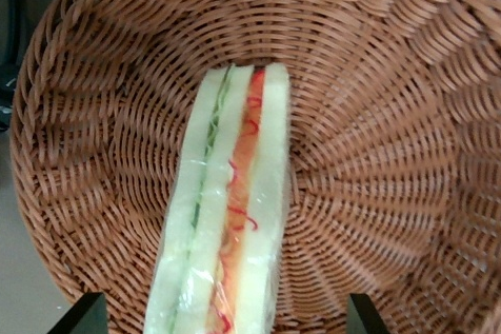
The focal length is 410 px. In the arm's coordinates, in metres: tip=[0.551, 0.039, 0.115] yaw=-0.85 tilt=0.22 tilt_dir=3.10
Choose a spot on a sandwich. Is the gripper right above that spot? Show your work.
Sandwich: pixel (220, 231)
Spot straight below the gripper: (234, 287)
Error right in the picture ≈ -0.010 m
Error up in the picture ≈ 0.018 m
Picture right, in the arm's axes = (cos(yaw), sin(yaw)) = (cos(-0.85), sin(-0.85)) = (0.660, -0.751)
Picture up, in the arm's axes = (-sin(yaw), cos(yaw)) = (0.751, 0.660)
Move = error right · picture right + error up · picture up = -0.010 · (0.660, -0.751) + 0.018 · (0.751, 0.660) = (0.007, 0.019) m
Target = tip + move = (0.551, 0.039) + (0.007, 0.019) = (0.558, 0.058) m
Length of the move = √(0.007² + 0.019²) = 0.02025 m
Lined up (within 0.02 m)? 0.02025 ≥ 0.02, so no
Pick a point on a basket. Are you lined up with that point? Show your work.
Basket: pixel (426, 120)
Spot straight below the gripper: (234, 287)
Error right in the picture ≈ 0.092 m
Error up in the picture ≈ 0.053 m
Picture right, in the arm's axes = (cos(yaw), sin(yaw)) = (cos(-0.85), sin(-0.85)) = (0.660, -0.751)
Picture up, in the arm's axes = (-sin(yaw), cos(yaw)) = (0.751, 0.660)
Move = error right · picture right + error up · picture up = 0.092 · (0.660, -0.751) + 0.053 · (0.751, 0.660) = (0.101, -0.034) m
Target = tip + move = (0.551, 0.039) + (0.101, -0.034) = (0.652, 0.005) m
Length of the move = √(0.101² + (-0.034)²) = 0.107 m
Lined up (within 0.02 m)? 0.107 ≥ 0.02, so no
